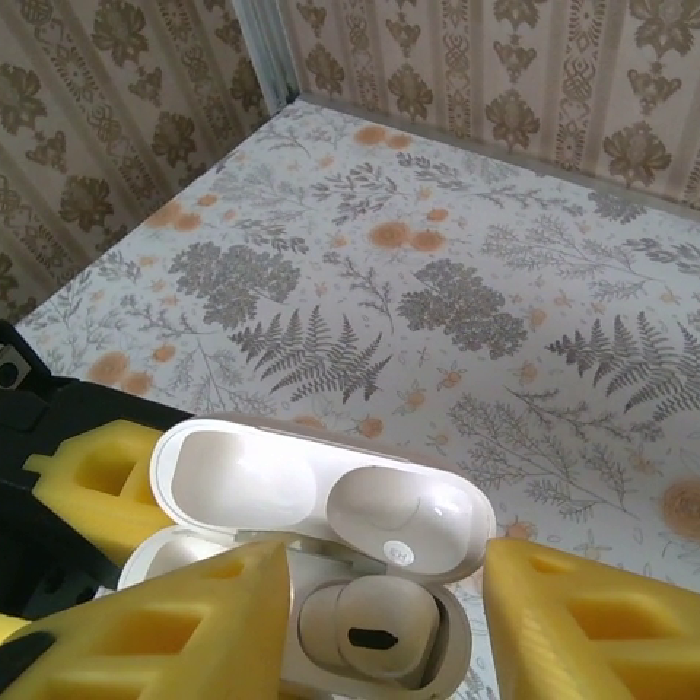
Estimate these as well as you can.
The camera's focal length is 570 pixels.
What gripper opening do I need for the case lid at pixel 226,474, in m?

about 0.018 m

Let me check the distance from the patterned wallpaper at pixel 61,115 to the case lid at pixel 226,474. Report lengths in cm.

about 67.0 cm

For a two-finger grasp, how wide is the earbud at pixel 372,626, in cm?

about 1.5 cm

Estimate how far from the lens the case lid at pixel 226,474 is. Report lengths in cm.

about 10.0 cm

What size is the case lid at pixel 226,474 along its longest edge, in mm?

about 59 mm

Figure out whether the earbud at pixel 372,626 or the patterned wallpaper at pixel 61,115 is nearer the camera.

the earbud

